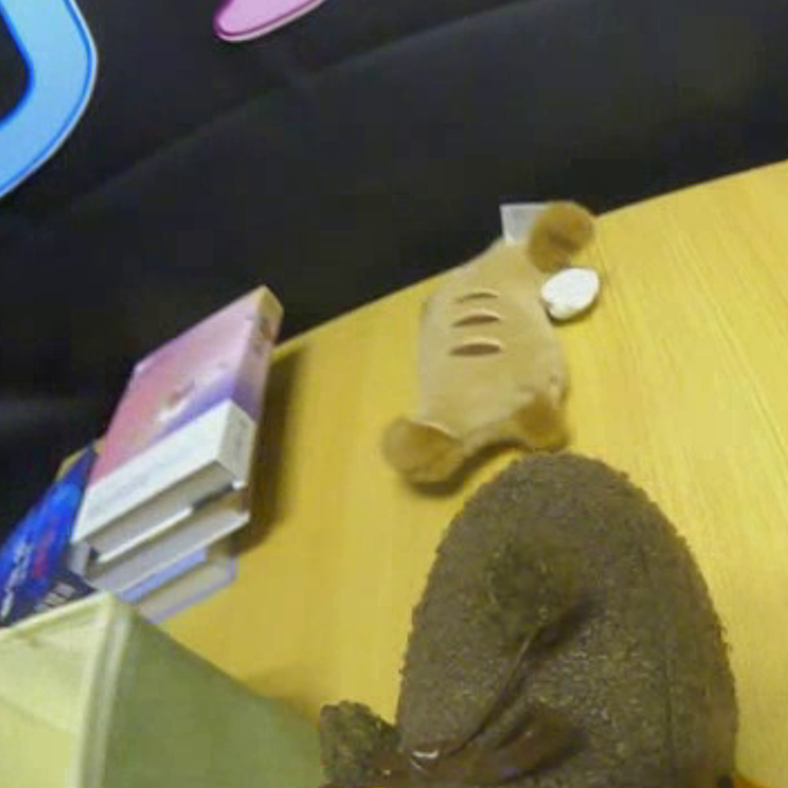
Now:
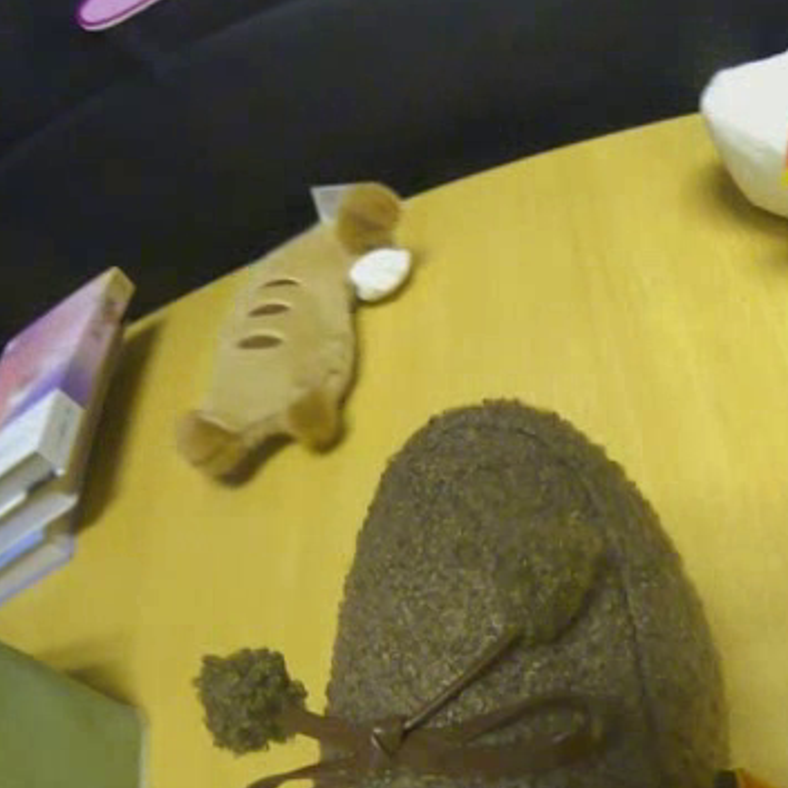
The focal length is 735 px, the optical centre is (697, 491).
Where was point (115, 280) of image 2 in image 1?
[265, 299]
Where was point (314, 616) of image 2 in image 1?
hidden
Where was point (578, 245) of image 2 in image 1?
[763, 266]
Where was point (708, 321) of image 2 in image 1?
out of view
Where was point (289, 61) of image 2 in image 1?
[439, 88]
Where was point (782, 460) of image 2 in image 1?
out of view
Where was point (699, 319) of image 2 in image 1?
out of view
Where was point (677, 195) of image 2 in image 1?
out of view
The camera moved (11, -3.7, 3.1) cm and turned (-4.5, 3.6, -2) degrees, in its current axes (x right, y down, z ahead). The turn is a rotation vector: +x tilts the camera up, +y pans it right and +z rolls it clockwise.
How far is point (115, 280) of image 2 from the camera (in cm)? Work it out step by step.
Same point in image 1: (265, 299)
Lens distortion: too large to triangulate
Depth ≈ 46.7 cm
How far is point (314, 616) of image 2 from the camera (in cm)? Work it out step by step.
Same point in image 1: hidden, so can't triangulate
Depth ≈ 33.8 cm
